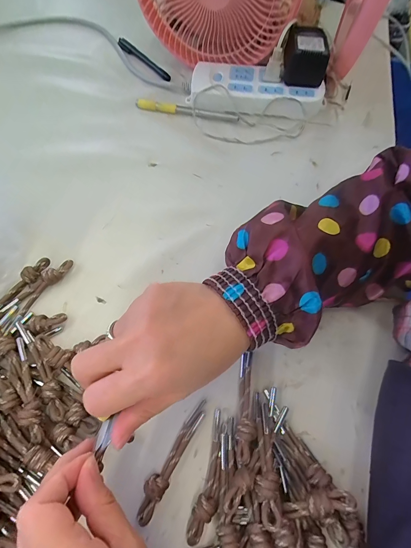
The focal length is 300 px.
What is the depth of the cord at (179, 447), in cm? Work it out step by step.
Opposite edges: (205, 399), (137, 522)
True span across the line of sight: about 11.1 cm
Span in the image = sqrt((205 - 137)^2 + (522 - 399)^2) = 141 px
Depth = focal length * true span / span in the image = 300 * 11.1 / 141 = 23.6 cm
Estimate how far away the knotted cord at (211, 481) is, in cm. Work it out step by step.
Opposite edges: (220, 411), (188, 545)
True span across the line of sight: about 10.7 cm
Span in the image = sqrt((220 - 188)^2 + (545 - 411)^2) = 138 px
Depth = focal length * true span / span in the image = 300 * 10.7 / 138 = 23.3 cm
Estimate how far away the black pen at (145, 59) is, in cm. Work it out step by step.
Opposite edges: (118, 40), (170, 80)
True span across the line of sight: about 10.6 cm
Span in the image = sqrt((170 - 118)^2 + (80 - 40)^2) = 66 px
Depth = focal length * true span / span in the image = 300 * 10.6 / 66 = 48.2 cm
